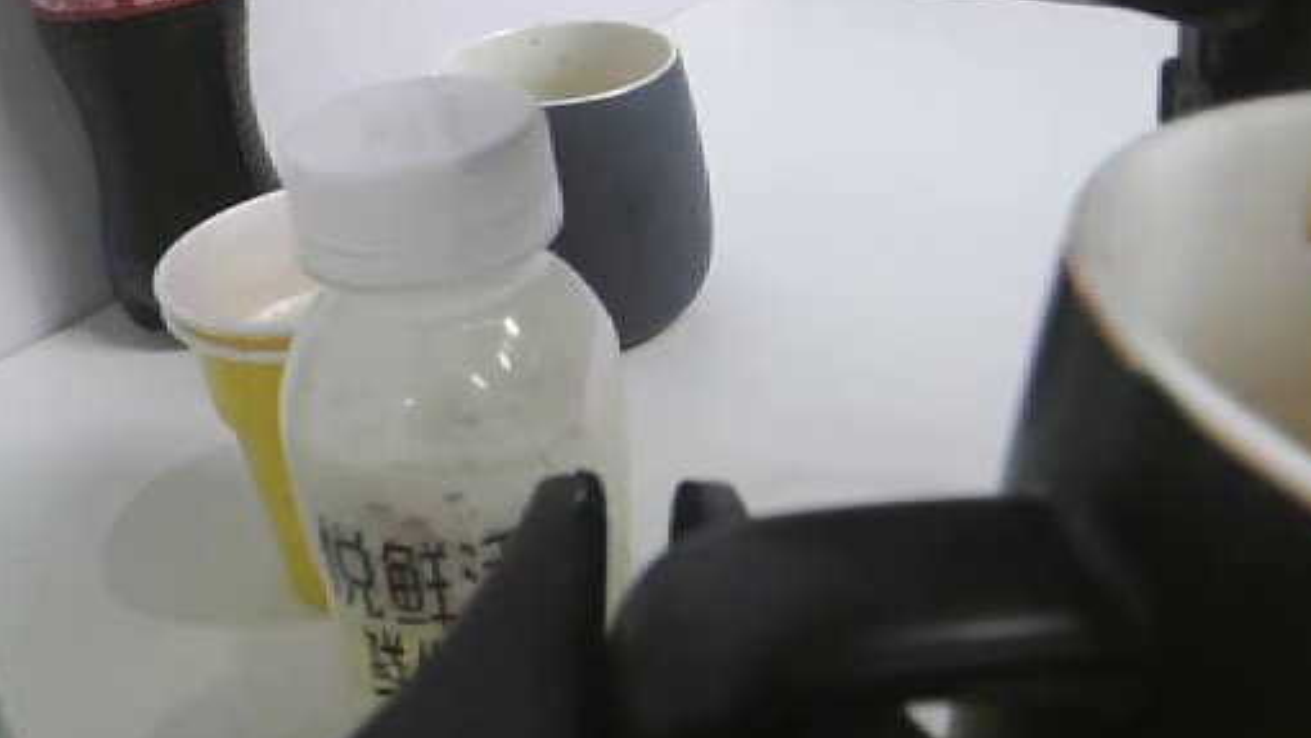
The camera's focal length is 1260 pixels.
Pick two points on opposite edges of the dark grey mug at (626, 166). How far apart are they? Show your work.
Actual span: about 10.5 cm
Edge pixels: (542, 23), (700, 291)
Span in the image = sqrt((700 - 542)^2 + (291 - 23)^2) = 311 px
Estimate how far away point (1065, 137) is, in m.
0.50
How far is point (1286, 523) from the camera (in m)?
0.06
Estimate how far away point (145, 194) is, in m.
0.41
